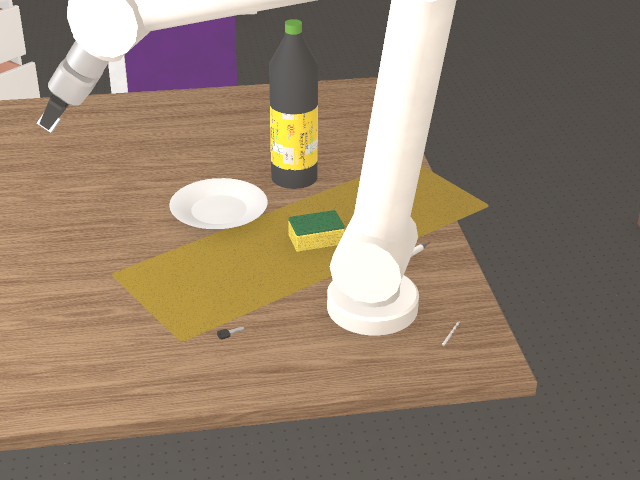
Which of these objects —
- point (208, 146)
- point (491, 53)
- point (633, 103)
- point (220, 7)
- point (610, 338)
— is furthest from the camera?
point (491, 53)

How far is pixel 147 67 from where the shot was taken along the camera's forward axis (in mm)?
3217

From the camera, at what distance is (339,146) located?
2.134m

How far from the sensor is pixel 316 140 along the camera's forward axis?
197.2 centimetres

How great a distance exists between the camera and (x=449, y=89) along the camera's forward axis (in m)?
3.988

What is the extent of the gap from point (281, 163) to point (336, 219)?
202 mm

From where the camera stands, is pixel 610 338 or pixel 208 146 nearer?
pixel 208 146

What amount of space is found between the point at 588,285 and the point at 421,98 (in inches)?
65.52

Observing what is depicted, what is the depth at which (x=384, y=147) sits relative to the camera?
147.6 centimetres

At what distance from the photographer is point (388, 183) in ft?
4.935

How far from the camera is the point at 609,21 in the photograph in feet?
14.968

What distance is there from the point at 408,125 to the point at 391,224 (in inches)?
6.50

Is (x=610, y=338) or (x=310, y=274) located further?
(x=610, y=338)

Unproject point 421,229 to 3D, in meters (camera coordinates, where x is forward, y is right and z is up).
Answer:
(1.880, 0.179, 0.019)

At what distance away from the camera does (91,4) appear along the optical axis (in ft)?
4.899

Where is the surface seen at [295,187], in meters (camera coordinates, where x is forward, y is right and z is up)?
(1.993, -0.046, 0.098)

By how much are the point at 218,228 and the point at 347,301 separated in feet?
1.045
